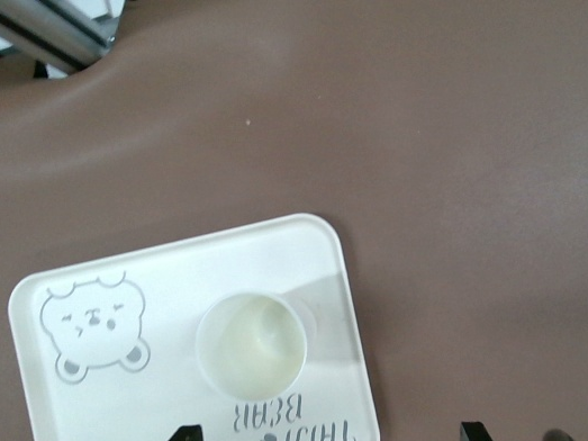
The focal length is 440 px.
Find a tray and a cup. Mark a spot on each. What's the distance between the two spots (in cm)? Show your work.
Tray: pixel (108, 394), depth ≈ 39.0 cm
Cup: pixel (251, 343), depth ≈ 37.2 cm
Offset in the image plane ≈ 14.3 cm
Depth offset = 39.0 - 37.2 = 1.8 cm
Distance = √(offset in the image plane² + depth offset²) = √(14.3² + 1.8²) = 14.4 cm
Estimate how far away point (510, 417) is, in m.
0.351
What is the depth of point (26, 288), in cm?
39.3
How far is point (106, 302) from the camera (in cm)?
38.8
